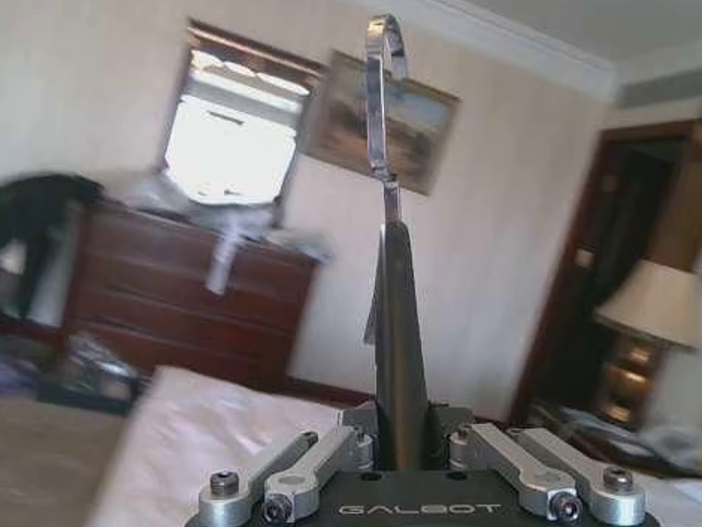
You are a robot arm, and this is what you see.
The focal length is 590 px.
pixel (x=67, y=202) depth estimate (meters): 2.57
line length pixel (x=475, y=51) to pixel (x=539, y=297) (meters): 1.62
camera range to pixel (x=539, y=297) (meters): 3.88
camera-to-pixel (x=99, y=191) distance (meters): 2.84
pixel (x=671, y=276) depth (meters): 2.44
pixel (x=354, y=312) depth estimate (meters): 3.66
